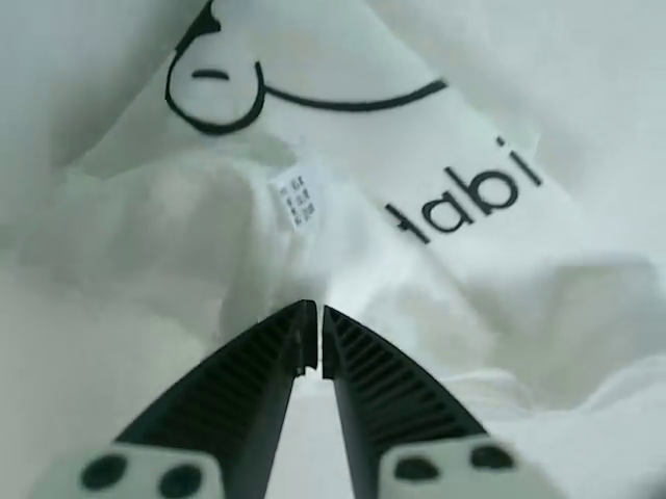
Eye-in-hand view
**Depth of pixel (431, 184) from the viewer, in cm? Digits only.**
15.3

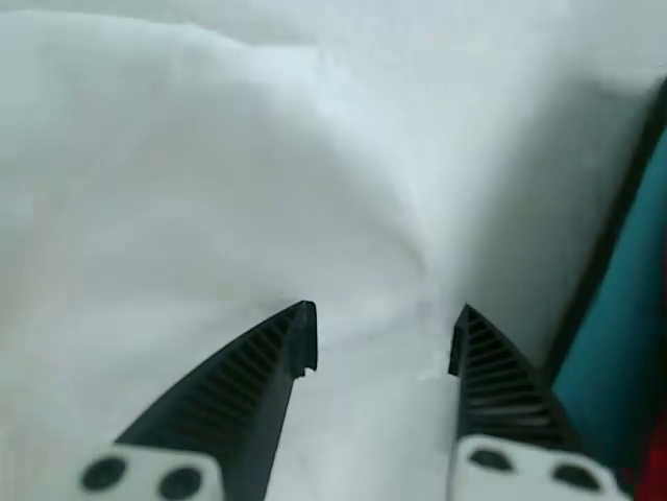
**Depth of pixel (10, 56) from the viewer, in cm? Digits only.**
12.4

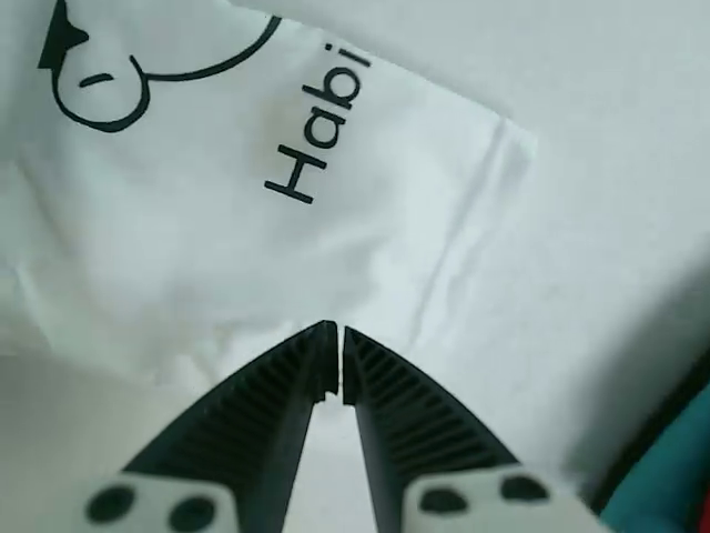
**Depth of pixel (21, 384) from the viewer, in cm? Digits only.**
19.9

